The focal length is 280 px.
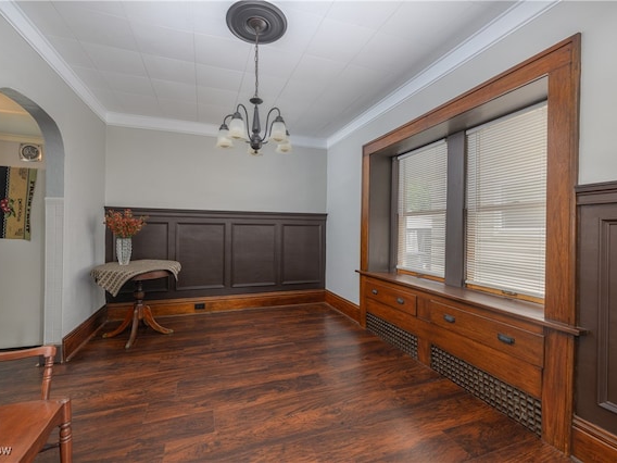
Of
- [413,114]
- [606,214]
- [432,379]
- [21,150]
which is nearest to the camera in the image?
[606,214]

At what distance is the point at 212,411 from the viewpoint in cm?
189

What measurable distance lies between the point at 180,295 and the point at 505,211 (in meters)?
3.95

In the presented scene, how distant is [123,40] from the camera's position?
87.2 inches

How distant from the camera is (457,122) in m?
2.51

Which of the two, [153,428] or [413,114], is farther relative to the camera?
[413,114]

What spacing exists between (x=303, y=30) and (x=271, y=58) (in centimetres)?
46

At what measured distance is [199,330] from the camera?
333 cm

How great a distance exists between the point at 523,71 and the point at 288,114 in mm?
2502

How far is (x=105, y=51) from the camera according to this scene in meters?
2.35

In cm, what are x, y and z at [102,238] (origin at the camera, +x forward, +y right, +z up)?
(356, -267, -9)

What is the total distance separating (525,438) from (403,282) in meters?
1.41

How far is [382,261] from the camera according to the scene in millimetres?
3647

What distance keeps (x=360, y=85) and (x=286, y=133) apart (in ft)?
4.16

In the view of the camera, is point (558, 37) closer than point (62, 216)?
Yes

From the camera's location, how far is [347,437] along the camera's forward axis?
1694mm

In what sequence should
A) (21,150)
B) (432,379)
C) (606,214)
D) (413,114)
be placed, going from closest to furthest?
(606,214) → (432,379) → (413,114) → (21,150)

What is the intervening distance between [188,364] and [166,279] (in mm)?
1746

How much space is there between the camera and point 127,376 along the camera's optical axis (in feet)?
7.49

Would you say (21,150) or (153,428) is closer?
(153,428)

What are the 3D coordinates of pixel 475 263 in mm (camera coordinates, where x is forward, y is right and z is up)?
(2622, 1511, -291)

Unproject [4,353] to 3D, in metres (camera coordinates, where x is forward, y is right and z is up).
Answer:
(1.21, -1.36, -0.55)

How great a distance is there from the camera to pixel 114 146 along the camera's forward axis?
371cm
